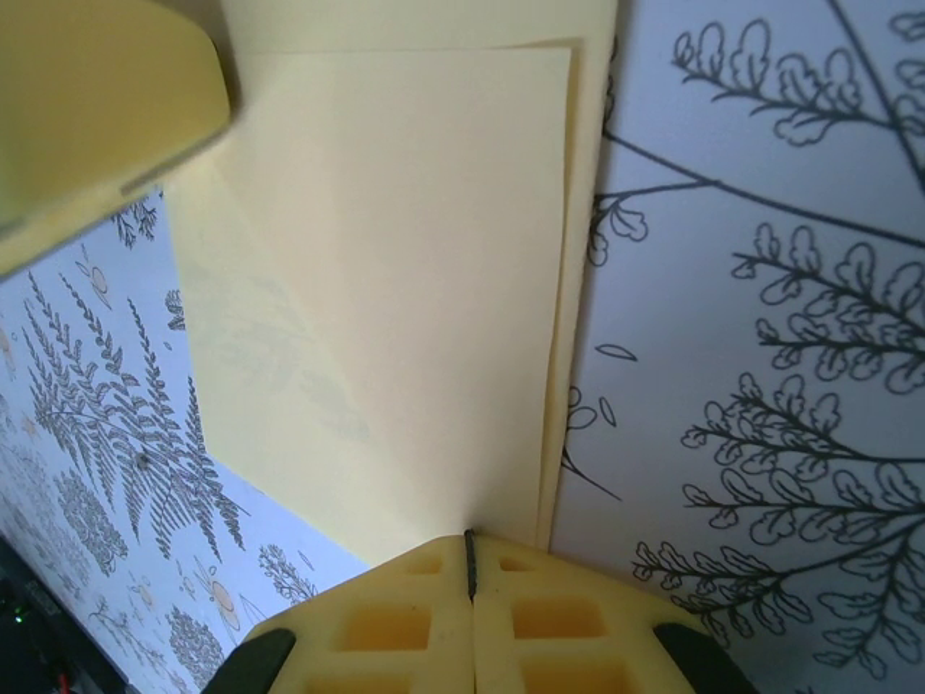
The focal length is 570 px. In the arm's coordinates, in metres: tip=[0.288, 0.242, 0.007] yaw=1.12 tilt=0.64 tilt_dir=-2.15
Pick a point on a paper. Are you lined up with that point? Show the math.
Paper: pixel (377, 188)
Going straight down, the gripper lands at: (475, 559)
Error right in the picture ≈ -0.015 m
Error up in the picture ≈ 0.059 m
Picture right, in the arm's axes = (cos(yaw), sin(yaw)) = (cos(1.12), sin(1.12)) = (0.436, 0.900)
Picture up, in the arm's axes = (-sin(yaw), cos(yaw)) = (-0.900, 0.436)
Move = error right × picture right + error up × picture up = -0.015 × (0.436, 0.900) + 0.059 × (-0.900, 0.436) = (-0.060, 0.012) m
Goal = tip + move = (0.288, 0.242) + (-0.060, 0.012) = (0.228, 0.254) m
Length of the move = √((-0.060)² + 0.012²) = 0.061 m
Lined up (within 0.02 m)? 0.061 ≥ 0.02, so no
